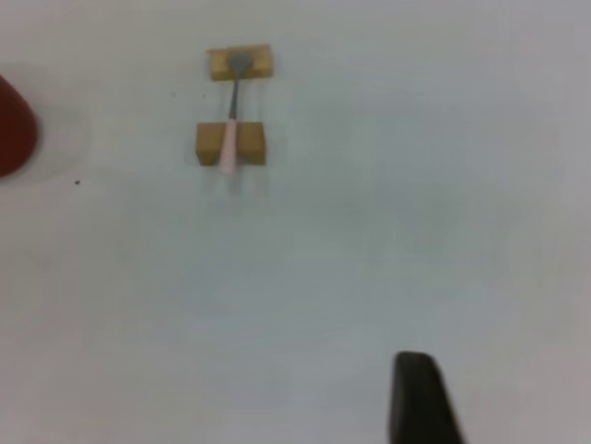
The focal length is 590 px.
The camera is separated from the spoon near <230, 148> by 520 millimeters.
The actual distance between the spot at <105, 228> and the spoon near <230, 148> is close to 134 millimeters.
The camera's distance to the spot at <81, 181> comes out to 552 millimeters.
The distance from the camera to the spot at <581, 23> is 615 millimeters.
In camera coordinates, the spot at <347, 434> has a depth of 458 millimeters.
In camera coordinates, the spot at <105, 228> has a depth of 532 millimeters.
